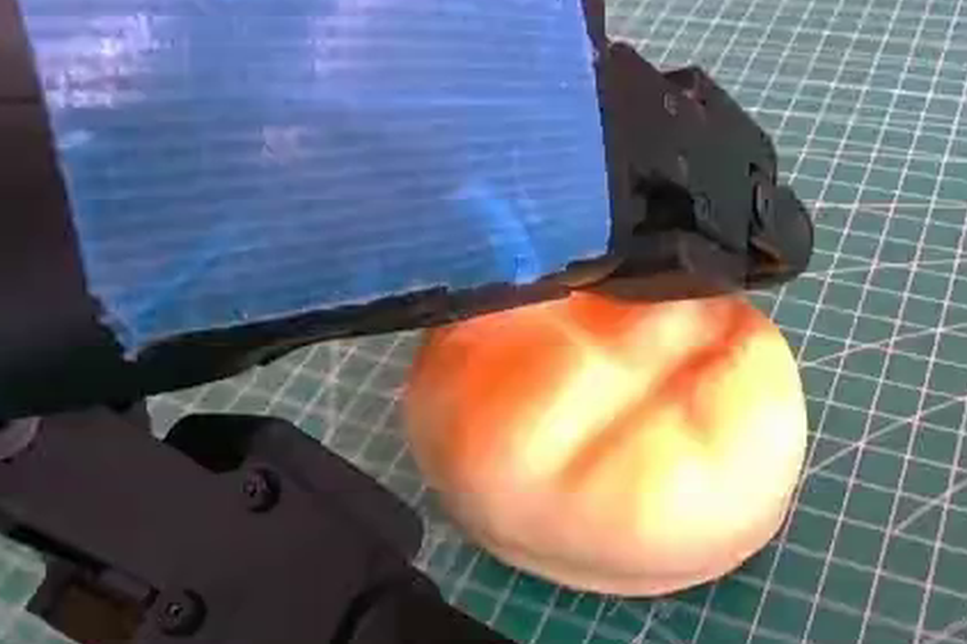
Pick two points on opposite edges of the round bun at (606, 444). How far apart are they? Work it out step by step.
Physical size ≈ 7.4 cm
Opposite edges: (405, 438), (804, 450)
Size in pixels = sqrt((804 - 405)^2 + (450 - 438)^2) = 399 px
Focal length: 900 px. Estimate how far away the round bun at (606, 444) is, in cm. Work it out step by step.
Depth = focal length * physical size / size in pixels = 900 * 7.4 / 399 = 16.7 cm
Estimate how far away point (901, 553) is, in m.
0.177
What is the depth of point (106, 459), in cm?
7.1
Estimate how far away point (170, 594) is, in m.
0.076
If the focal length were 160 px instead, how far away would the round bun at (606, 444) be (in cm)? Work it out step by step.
Depth = focal length * physical size / size in pixels = 160 * 7.4 / 399 = 3.0 cm
